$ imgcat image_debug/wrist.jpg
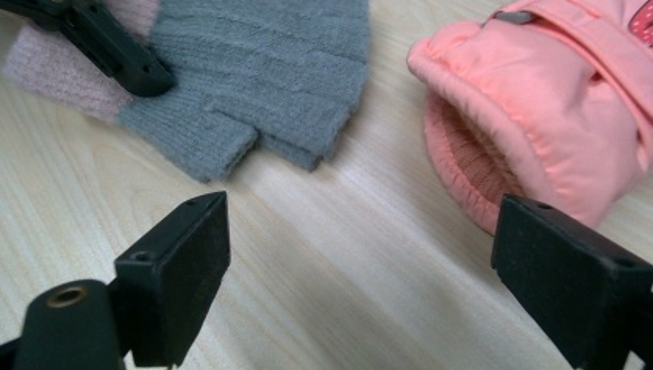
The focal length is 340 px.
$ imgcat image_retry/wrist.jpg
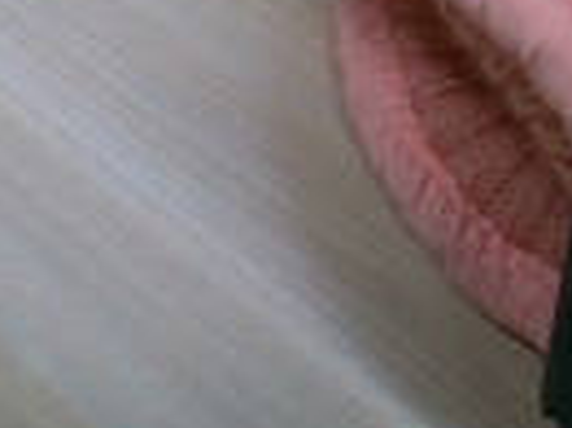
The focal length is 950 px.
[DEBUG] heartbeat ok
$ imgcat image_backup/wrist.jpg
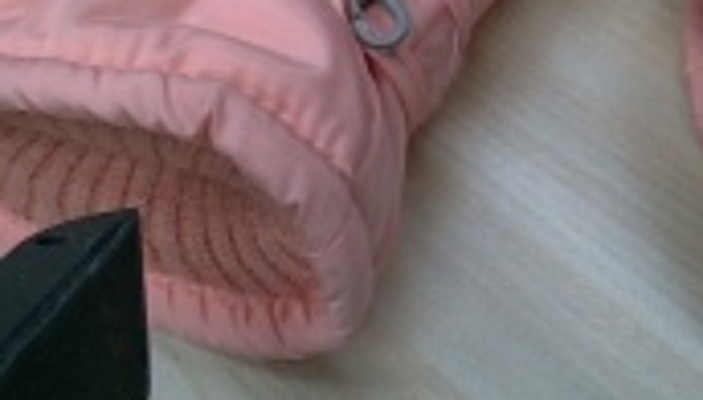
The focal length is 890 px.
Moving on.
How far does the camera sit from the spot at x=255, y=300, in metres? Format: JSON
{"estimate_m": 0.132}
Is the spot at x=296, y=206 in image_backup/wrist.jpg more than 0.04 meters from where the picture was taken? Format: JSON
{"estimate": true}
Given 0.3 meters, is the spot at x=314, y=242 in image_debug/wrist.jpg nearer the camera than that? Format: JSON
{"estimate": true}
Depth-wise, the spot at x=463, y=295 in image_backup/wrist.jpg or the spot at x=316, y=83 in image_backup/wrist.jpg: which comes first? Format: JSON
{"estimate": "spot at x=316, y=83 in image_backup/wrist.jpg"}
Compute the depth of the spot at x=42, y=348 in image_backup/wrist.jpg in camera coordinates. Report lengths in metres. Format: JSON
{"estimate_m": 0.073}
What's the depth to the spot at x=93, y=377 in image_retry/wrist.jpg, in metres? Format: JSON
{"estimate_m": 0.130}
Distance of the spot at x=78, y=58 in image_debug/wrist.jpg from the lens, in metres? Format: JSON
{"estimate_m": 0.157}
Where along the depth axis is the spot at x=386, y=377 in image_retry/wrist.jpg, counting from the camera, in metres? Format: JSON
{"estimate_m": 0.136}
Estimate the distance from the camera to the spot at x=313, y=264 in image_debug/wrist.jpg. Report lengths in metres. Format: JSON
{"estimate_m": 0.131}
